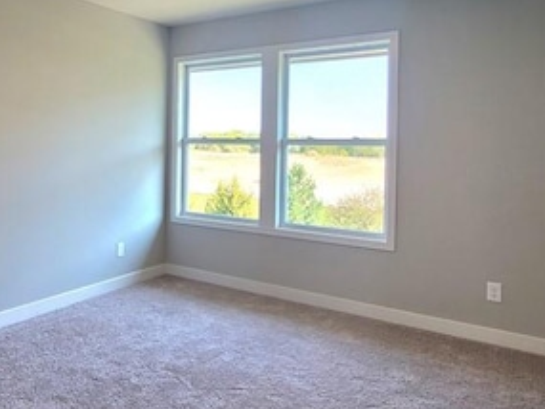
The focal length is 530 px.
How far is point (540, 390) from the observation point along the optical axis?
331cm

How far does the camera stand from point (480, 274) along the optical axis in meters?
4.03

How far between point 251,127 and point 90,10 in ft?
5.69

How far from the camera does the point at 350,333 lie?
3957 mm

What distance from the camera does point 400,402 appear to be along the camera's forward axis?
3001mm

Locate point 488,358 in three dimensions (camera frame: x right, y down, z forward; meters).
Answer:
(1.26, 0.91, 3.73)

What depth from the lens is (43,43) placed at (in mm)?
3596

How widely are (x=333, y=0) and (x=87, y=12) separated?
1.97 metres

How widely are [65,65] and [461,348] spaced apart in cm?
339

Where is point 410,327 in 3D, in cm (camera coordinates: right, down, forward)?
(92, 85, 420)

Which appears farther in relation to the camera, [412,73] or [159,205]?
[159,205]

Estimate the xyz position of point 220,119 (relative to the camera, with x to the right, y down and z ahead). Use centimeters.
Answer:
(-51, -82, 496)

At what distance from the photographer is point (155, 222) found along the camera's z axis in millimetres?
5023

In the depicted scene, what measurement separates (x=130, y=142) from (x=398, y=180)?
223cm

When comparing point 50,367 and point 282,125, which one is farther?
point 282,125

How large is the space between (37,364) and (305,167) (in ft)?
8.58

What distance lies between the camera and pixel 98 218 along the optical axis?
4.30 metres

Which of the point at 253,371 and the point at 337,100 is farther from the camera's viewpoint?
the point at 337,100

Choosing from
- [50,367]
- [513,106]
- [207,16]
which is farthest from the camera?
[207,16]

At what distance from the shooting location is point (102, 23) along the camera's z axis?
13.6 feet

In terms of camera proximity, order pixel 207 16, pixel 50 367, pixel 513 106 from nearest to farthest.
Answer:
pixel 50 367 < pixel 513 106 < pixel 207 16

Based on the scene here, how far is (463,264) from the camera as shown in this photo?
13.3 ft

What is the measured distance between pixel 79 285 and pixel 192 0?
2480 millimetres
